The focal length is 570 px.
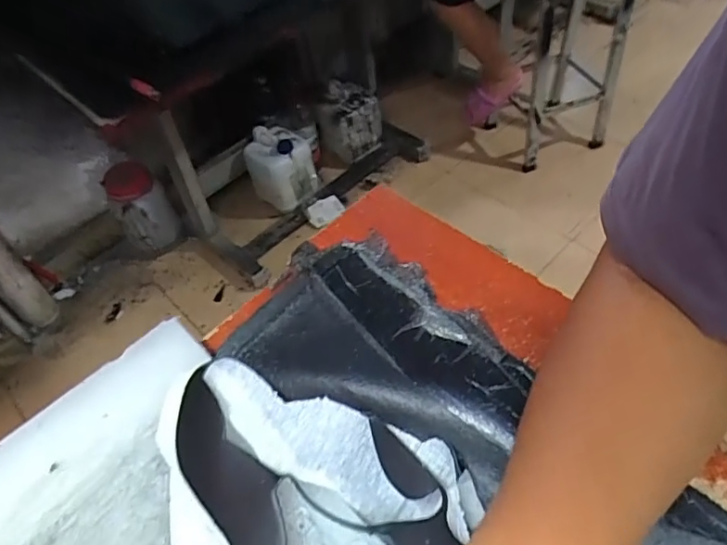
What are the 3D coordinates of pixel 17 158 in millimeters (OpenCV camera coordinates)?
(-858, -284, 1409)

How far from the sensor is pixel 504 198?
1.766 m

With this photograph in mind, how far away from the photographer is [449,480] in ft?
1.155

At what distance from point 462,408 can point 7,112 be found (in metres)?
1.485

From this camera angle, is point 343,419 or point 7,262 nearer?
point 343,419

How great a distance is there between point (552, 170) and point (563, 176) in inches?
1.69

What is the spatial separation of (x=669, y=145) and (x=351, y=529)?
0.258 metres

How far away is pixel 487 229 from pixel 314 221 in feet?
1.832

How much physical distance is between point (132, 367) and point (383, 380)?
0.170 m

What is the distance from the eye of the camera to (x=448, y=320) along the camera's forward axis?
0.401 m

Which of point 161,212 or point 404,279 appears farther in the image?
point 161,212

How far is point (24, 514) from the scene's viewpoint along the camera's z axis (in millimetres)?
330

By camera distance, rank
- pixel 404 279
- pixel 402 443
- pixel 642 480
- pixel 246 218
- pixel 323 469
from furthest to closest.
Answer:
pixel 246 218
pixel 404 279
pixel 402 443
pixel 323 469
pixel 642 480

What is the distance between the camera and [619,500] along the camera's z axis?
25.5 cm

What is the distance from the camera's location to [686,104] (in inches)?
10.78

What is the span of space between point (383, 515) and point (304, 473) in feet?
0.185

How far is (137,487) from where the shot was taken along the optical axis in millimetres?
336

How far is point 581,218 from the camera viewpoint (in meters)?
1.686

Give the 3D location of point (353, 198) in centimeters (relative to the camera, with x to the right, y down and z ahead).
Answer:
(-3.4, -25.4, 196.1)

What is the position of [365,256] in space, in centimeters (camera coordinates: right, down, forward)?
(0.2, -1.3, 45.3)

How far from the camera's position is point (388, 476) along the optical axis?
0.345 meters

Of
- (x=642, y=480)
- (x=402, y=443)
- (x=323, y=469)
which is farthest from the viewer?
(x=402, y=443)
